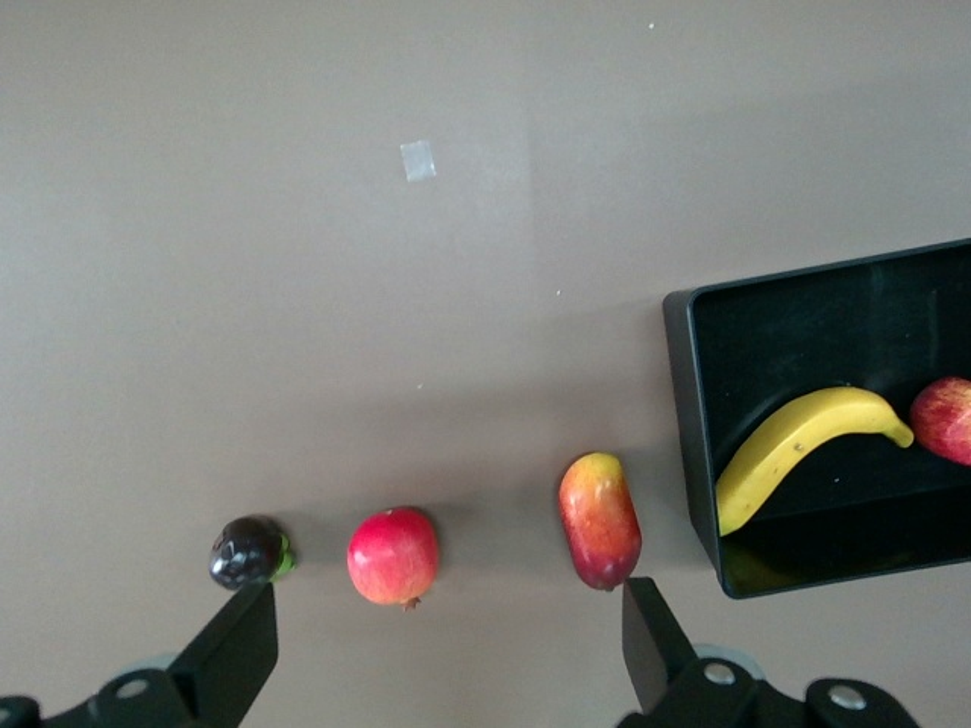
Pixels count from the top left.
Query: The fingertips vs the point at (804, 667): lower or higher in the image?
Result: higher
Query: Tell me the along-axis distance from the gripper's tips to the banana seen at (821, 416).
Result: 31.9 cm
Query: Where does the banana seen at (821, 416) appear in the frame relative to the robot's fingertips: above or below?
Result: above
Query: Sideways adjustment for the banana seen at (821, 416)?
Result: right by 28.3 cm
